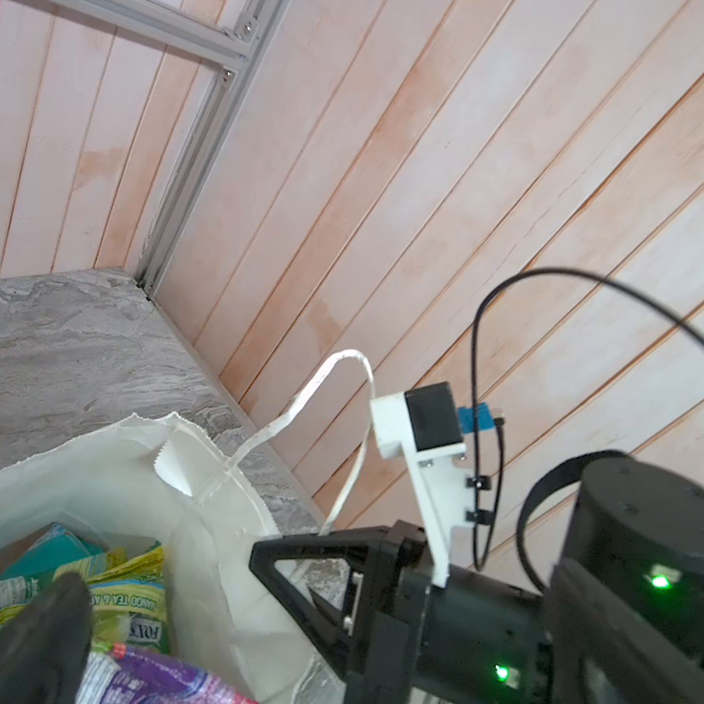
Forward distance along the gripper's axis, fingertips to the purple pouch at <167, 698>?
5.1 cm
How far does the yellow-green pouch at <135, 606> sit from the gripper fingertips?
26.6 cm
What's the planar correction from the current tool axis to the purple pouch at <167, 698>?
left: 6.6 cm, down: 14.0 cm
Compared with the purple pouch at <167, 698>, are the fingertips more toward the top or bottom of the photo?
top
